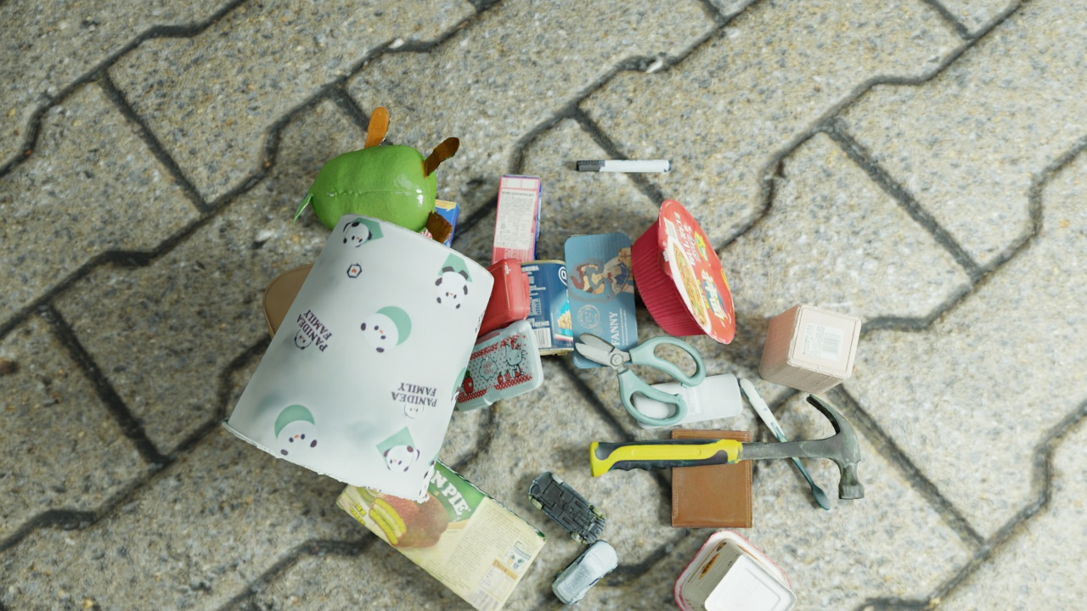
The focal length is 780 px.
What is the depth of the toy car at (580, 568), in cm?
95.5
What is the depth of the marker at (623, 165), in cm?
107.5
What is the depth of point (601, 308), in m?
0.969
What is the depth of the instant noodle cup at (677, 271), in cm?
97.3
